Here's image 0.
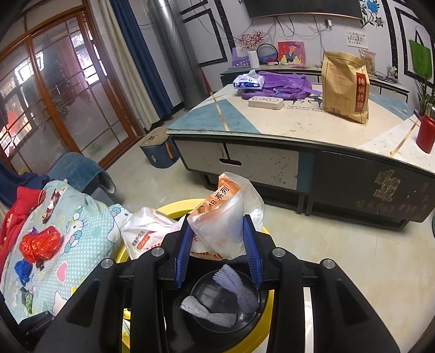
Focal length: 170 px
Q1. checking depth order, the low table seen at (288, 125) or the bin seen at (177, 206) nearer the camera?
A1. bin

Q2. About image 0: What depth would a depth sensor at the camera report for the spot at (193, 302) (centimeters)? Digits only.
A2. 33

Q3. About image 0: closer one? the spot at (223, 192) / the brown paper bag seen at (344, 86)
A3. spot at (223, 192)

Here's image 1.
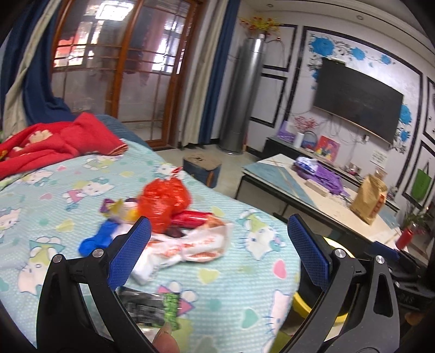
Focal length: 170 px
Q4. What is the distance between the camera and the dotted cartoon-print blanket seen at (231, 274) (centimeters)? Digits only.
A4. 20

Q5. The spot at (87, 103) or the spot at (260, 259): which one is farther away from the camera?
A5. spot at (87, 103)

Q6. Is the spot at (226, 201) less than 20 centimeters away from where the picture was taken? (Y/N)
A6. N

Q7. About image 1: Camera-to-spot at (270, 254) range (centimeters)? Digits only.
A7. 24

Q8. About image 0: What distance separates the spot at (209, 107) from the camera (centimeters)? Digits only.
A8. 86

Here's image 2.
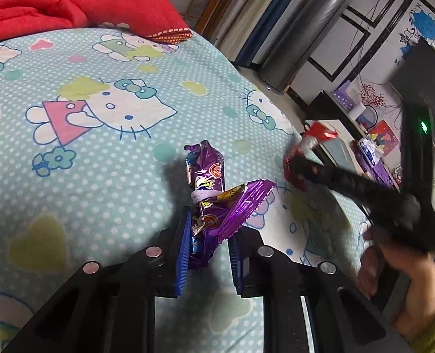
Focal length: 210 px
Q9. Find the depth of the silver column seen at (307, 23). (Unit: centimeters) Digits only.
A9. 151

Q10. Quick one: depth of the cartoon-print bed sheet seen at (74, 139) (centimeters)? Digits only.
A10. 11

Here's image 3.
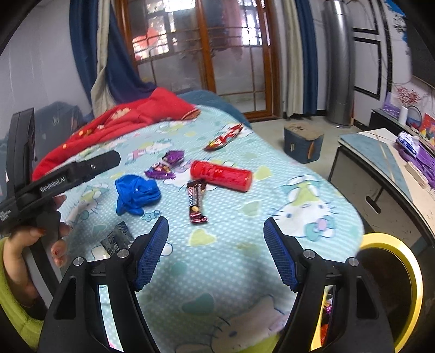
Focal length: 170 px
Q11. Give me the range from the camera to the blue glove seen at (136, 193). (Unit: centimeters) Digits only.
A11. 22

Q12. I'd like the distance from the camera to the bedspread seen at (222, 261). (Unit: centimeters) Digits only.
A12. 15

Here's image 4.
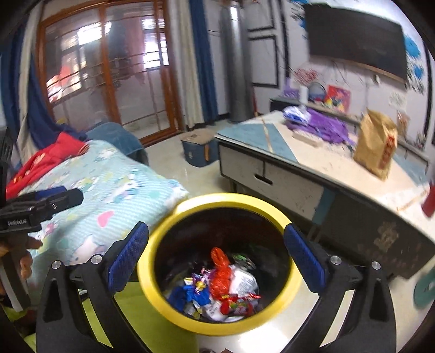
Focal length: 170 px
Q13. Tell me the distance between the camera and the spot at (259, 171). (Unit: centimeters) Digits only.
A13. 76

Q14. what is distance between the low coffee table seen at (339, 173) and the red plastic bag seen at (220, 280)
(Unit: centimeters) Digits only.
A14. 54

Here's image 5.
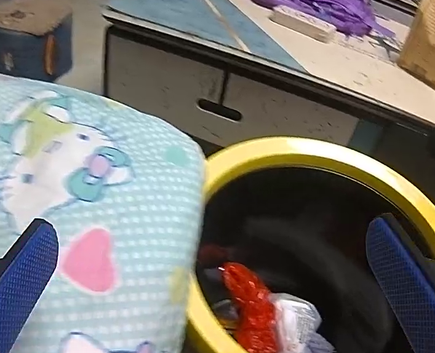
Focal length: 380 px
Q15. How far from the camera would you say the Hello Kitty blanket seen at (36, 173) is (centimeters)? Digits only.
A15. 21

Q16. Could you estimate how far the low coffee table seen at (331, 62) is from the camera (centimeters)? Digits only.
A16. 76

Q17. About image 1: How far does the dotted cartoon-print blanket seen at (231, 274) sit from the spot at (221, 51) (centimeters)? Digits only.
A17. 227

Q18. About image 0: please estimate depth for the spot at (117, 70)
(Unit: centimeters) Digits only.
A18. 147

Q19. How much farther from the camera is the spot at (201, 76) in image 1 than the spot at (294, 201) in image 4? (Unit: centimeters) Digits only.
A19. 110

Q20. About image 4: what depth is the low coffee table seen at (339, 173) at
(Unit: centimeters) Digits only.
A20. 50

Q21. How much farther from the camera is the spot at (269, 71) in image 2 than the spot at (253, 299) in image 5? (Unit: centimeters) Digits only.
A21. 159

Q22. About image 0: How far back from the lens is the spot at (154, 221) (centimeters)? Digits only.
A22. 15

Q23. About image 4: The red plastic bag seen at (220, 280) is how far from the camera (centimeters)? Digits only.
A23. 36

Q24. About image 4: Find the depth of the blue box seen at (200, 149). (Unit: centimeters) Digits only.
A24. 133

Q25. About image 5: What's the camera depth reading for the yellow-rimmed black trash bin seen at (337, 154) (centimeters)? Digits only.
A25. 38

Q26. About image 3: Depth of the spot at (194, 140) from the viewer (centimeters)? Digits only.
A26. 39

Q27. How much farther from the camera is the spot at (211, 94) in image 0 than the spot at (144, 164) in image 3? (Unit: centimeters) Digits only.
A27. 196

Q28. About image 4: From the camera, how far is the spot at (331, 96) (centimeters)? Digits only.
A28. 141

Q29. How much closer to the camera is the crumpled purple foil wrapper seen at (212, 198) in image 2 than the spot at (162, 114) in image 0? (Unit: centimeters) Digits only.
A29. 190

